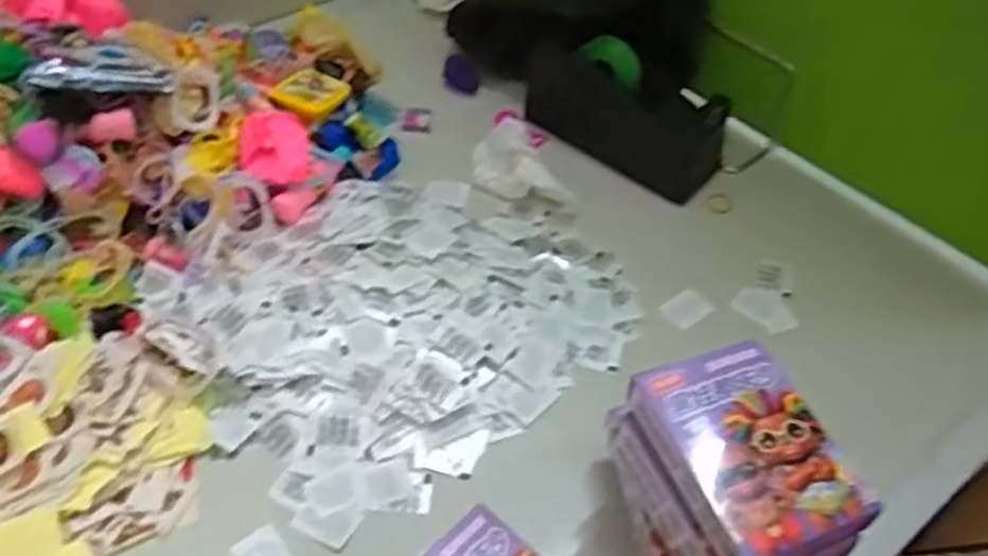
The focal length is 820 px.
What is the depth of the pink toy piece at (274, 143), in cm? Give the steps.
Edge pixels: (274, 109), (274, 185)
Actual span ≈ 4.9 cm
Span in pixels = 185 − 109 = 76 px
Distance = focal length × actual span / span in pixels = 820 × 4.9 / 76 = 52.9 cm
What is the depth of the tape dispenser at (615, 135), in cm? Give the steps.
Edge pixels: (525, 98), (721, 156)
Actual span ≈ 15.1 cm
Span in pixels = √((721 − 525)² + (156 − 98)²) = 204 px
Distance = focal length × actual span / span in pixels = 820 × 15.1 / 204 = 60.7 cm
